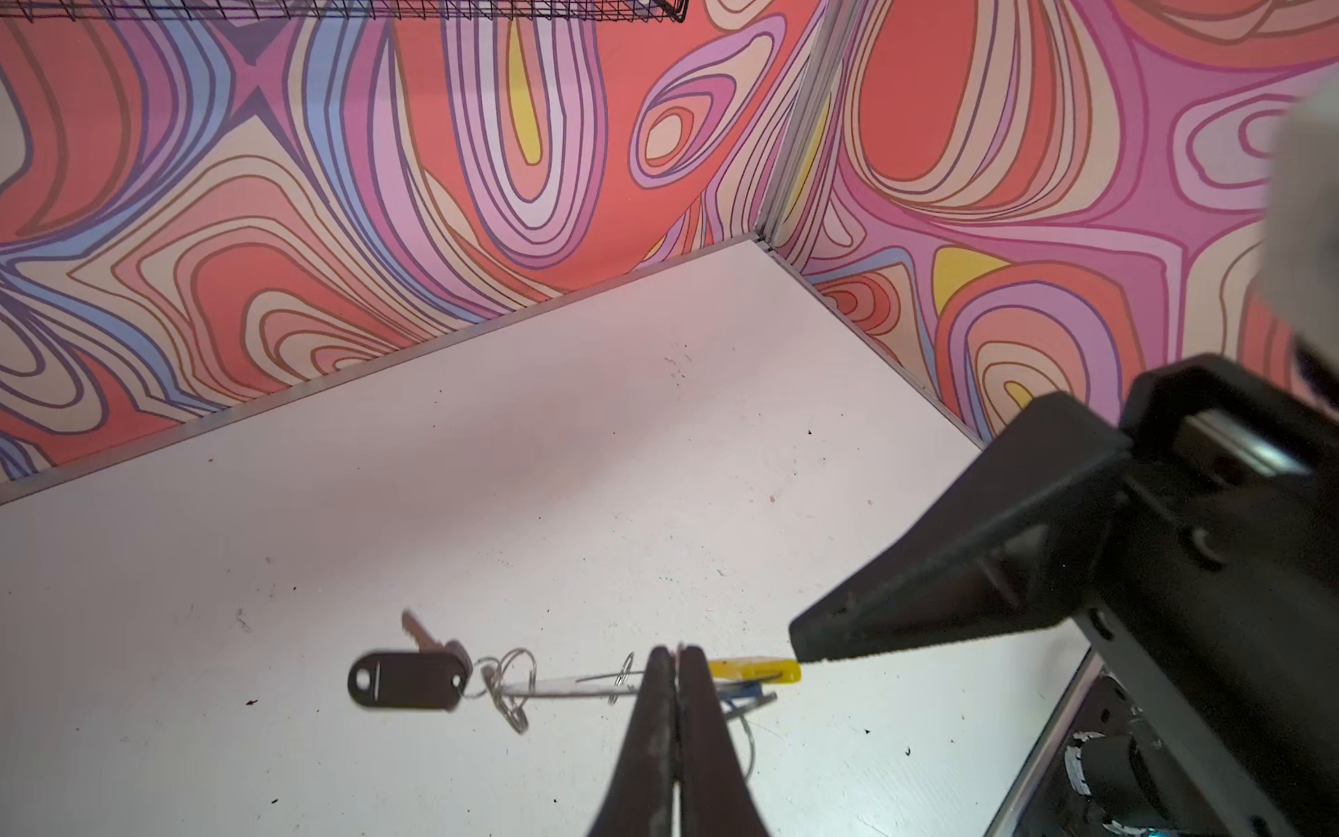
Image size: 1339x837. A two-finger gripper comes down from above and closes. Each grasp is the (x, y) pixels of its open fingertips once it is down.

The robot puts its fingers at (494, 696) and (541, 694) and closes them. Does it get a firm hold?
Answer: No

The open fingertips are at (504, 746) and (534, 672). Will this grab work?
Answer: Yes

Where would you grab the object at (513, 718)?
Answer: [[511, 743], [521, 677]]

